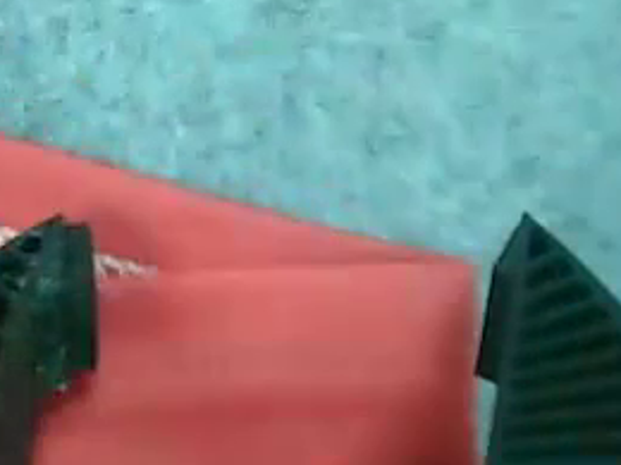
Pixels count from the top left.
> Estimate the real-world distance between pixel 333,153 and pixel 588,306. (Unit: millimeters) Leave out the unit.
42
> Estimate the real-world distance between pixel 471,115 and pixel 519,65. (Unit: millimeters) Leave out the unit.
10
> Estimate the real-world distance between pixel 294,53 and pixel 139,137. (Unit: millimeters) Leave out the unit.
23
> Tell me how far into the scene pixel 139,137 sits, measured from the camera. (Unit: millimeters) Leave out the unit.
138
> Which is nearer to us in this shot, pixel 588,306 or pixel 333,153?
pixel 588,306
